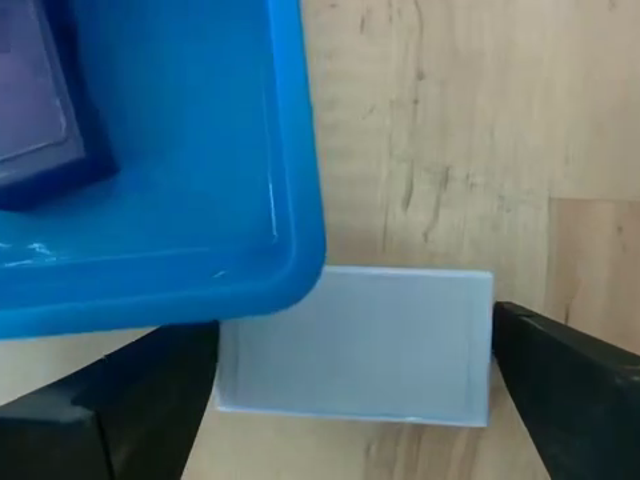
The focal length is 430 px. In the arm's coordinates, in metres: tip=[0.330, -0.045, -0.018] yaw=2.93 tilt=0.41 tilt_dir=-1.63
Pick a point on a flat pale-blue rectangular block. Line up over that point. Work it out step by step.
Flat pale-blue rectangular block: at (352, 347)
Going straight down, the gripper lands at: (359, 319)
Gap right in the picture ~ -0.002 m
Gap up in the picture ~ -0.006 m
Picture right, in the arm's axes = (cos(yaw), sin(yaw)) = (cos(2.93), sin(2.93)) = (-0.978, 0.210)
Picture up, in the arm's axes = (-sin(yaw), cos(yaw)) = (-0.210, -0.978)
Move = gap right * picture right + gap up * picture up = -0.002 * (-0.978, 0.210) + (-0.006) * (-0.210, -0.978) = (0.003, 0.005) m
New position = tip + move = (0.330, -0.045) + (0.003, 0.005) = (0.333, -0.040) m
Length of the move = sqrt(0.003**2 + 0.005**2) = 0.006 m
Lined up before moving (within 0.02 m)? 0.006 < 0.02, so yes
